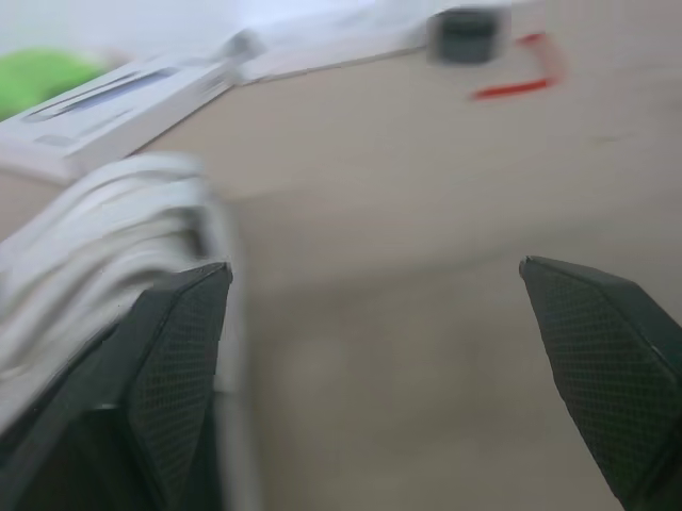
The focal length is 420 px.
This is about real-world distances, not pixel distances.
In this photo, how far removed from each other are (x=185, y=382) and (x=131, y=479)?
17 millimetres

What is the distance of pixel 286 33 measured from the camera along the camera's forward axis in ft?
1.56

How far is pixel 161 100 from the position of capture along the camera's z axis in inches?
13.77

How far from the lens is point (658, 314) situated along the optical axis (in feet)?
0.22

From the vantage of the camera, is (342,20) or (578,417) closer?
(578,417)

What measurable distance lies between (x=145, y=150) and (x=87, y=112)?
61mm

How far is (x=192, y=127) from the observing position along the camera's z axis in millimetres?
366

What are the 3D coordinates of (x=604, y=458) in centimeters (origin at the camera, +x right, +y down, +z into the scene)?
(4.5, 3.6, 7.2)

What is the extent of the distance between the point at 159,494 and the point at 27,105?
1.401 ft

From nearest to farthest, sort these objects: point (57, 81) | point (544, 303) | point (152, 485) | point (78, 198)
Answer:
point (152, 485) < point (544, 303) < point (78, 198) < point (57, 81)

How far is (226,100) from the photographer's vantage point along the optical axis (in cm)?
41.1

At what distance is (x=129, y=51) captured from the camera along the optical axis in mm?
440

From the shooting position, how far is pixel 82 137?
0.29 meters

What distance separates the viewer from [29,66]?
0.39 meters

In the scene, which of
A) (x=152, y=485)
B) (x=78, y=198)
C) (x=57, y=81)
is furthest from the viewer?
(x=57, y=81)

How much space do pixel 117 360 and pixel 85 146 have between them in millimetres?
287

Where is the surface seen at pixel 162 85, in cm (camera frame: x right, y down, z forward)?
(-16.0, -14.9, 37.6)

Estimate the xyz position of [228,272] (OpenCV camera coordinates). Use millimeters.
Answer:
(-27, 5, 100)

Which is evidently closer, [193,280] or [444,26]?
[193,280]

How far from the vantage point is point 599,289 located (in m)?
0.07

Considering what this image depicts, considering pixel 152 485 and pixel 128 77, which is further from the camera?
pixel 128 77

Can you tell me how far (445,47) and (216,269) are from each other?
1.254 ft
